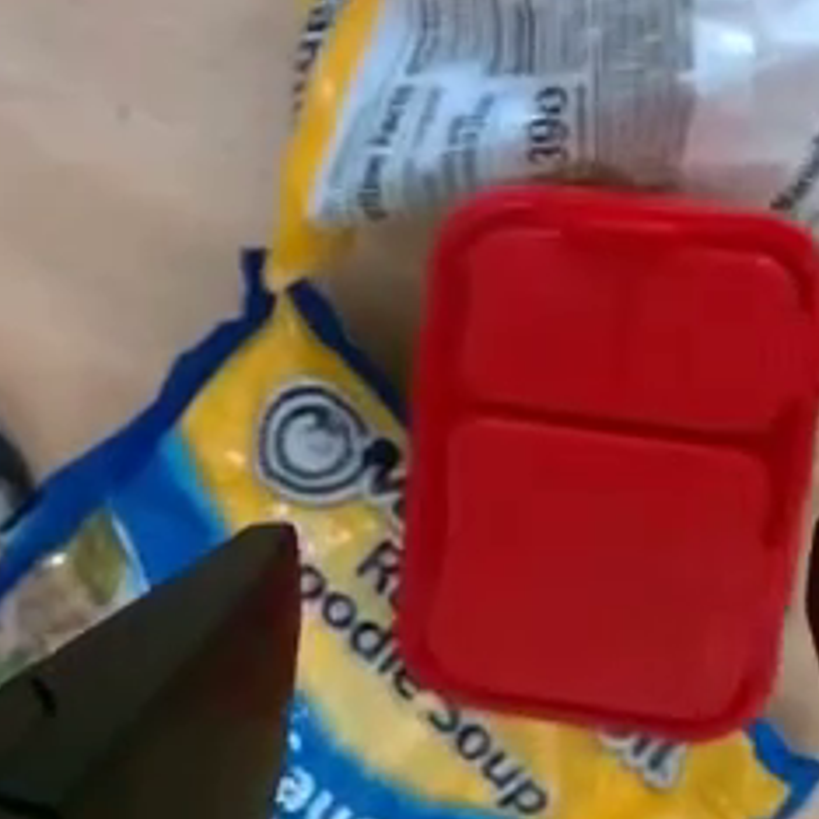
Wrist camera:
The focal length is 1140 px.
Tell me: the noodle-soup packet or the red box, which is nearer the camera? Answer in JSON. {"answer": "red box"}
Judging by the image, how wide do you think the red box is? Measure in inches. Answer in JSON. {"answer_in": 1.9}
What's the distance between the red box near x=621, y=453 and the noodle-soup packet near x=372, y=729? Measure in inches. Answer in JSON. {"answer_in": 3.3}
